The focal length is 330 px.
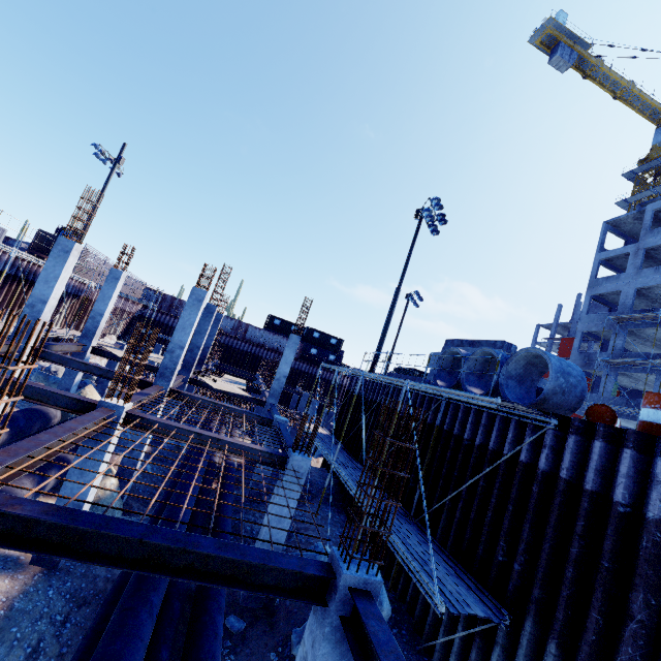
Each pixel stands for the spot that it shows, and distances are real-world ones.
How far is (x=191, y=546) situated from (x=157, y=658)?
3.17m

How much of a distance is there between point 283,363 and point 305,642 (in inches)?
588

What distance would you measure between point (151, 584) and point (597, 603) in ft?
24.7

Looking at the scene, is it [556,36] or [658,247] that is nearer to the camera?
[658,247]

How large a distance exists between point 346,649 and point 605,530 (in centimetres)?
473

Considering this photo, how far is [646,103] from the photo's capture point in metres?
44.6

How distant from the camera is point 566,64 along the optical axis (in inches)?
1613

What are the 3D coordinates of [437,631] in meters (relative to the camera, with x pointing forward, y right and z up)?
(8.18, 2.65, -7.45)

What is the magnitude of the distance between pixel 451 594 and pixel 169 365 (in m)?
11.6

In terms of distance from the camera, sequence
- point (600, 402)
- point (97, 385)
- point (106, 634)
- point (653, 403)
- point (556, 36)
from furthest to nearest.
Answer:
point (556, 36), point (600, 402), point (97, 385), point (653, 403), point (106, 634)

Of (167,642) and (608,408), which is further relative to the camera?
(608,408)

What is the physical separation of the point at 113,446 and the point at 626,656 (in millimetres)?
10673

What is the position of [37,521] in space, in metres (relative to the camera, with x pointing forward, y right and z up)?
(3.76, -3.33, -2.17)

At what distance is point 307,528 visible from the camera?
1250 centimetres

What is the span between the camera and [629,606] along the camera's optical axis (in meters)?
4.98

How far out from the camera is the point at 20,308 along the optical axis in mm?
19828

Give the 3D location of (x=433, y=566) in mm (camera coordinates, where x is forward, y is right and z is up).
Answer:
(6621, 2059, -4728)

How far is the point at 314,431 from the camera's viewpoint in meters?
9.71

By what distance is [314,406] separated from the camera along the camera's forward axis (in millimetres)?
29562

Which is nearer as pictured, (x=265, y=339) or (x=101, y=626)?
(x=101, y=626)

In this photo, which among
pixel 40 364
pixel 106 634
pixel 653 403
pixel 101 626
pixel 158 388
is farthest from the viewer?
pixel 40 364

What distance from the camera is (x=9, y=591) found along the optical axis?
673cm

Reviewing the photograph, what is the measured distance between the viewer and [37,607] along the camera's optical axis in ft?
22.0
